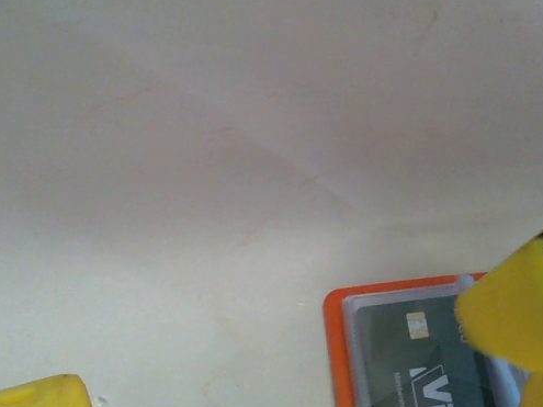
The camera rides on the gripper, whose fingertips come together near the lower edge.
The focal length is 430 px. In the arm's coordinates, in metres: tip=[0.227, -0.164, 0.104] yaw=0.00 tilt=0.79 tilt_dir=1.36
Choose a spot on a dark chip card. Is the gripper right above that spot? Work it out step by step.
Dark chip card: pixel (423, 397)
Going straight down, the gripper lands at: (260, 386)
Offset right in the image ~ 0.070 m
Offset up in the image ~ -0.005 m
Image right, in the arm's axes = (cos(yaw), sin(yaw)) = (cos(0.00), sin(0.00)) = (1.000, 0.000)
Image up, in the arm's axes = (-sin(yaw), cos(yaw)) = (0.000, 1.000)
Move = offset right * image right + offset up * image up = 0.070 * (1.000, 0.000) + (-0.005) * (0.000, 1.000) = (0.070, -0.005) m
Goal = tip + move = (0.227, -0.164) + (0.070, -0.005) = (0.297, -0.169) m
Length of the move = sqrt(0.070**2 + (-0.005)**2) = 0.070 m
Lined up (within 0.02 m)? 0.070 >= 0.02, so no
